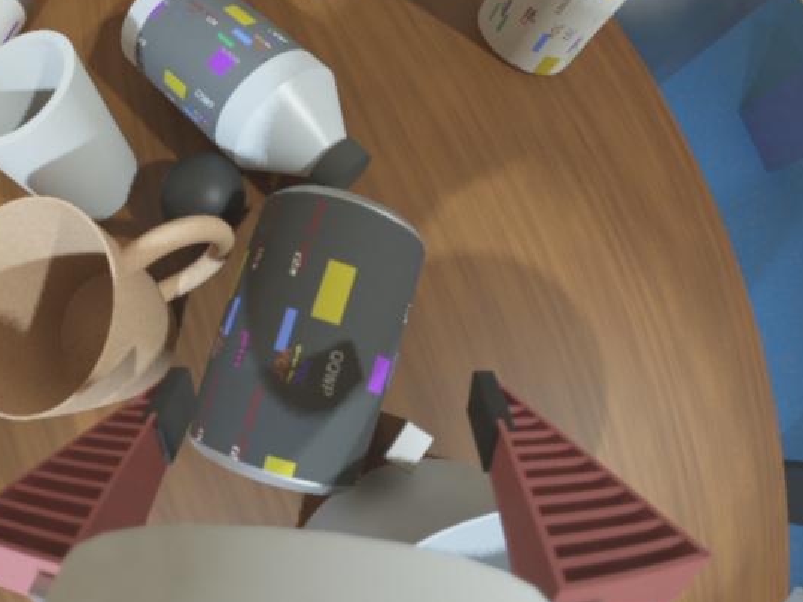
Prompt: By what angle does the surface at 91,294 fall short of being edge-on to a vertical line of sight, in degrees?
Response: 90 degrees

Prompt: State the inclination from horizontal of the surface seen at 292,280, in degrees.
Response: 19 degrees

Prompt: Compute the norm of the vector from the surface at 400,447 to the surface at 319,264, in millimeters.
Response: 78 mm

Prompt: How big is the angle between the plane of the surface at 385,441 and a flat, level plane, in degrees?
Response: 89 degrees

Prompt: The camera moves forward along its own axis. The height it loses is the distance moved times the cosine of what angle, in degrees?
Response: 17 degrees

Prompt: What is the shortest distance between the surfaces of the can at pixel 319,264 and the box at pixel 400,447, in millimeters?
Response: 4 mm

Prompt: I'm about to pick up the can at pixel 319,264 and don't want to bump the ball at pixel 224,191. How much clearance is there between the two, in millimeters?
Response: 14 mm

